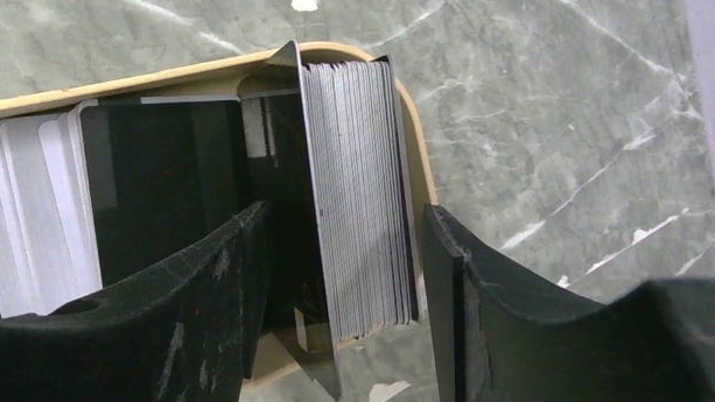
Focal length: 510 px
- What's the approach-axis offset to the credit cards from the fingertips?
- Approx. 9 mm.
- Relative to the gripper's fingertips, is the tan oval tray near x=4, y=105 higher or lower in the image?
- In the image, the tan oval tray near x=4, y=105 appears higher than the gripper's fingertips.
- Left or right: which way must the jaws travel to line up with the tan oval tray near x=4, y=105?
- Left.
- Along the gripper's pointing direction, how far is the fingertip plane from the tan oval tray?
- It's 13 mm.
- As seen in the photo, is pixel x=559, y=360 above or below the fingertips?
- Pixel x=559, y=360 appears below the fingertips in the photo.
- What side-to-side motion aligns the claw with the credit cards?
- About 3 mm to the right, I think.
